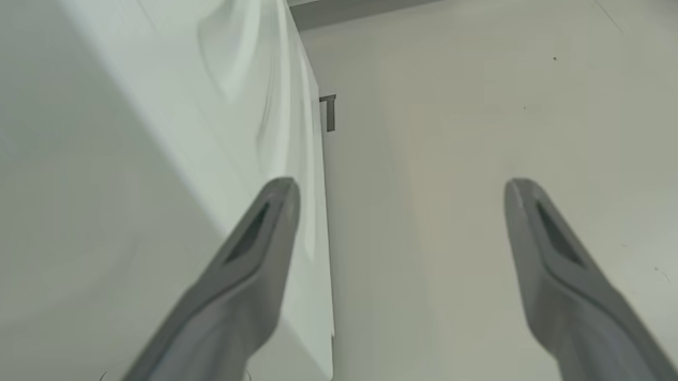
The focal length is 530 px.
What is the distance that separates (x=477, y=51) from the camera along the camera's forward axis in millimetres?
763

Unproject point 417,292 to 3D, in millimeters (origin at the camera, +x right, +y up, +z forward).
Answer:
(76, -99, 517)

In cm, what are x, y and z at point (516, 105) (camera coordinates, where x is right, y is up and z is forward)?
(22.9, 11.2, 66.7)

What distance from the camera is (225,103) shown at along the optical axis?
0.339 metres

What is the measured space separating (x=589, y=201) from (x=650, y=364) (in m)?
0.523

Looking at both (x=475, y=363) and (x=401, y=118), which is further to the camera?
(x=401, y=118)

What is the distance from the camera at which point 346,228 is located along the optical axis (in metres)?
0.595

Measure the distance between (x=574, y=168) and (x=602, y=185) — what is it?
0.037m

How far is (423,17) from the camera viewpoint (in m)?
0.856

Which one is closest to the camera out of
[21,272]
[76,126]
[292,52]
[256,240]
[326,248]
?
[256,240]

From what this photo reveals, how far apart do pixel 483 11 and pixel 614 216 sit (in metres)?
0.444

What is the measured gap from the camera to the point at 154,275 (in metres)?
0.320

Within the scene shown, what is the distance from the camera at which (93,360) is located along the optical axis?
379 millimetres

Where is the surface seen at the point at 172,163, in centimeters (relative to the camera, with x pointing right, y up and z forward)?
(-8.0, 1.4, 26.1)

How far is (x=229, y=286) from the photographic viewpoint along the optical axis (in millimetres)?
85

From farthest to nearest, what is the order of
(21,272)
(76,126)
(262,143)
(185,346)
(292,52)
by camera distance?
(292,52), (262,143), (21,272), (76,126), (185,346)

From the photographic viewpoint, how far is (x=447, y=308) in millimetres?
498

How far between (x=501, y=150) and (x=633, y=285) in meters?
0.219

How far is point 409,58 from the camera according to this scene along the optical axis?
0.788 meters

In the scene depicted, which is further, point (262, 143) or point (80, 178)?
point (262, 143)

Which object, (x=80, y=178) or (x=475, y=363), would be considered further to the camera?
(x=475, y=363)

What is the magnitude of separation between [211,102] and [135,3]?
0.077m

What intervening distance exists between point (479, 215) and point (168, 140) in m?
0.388
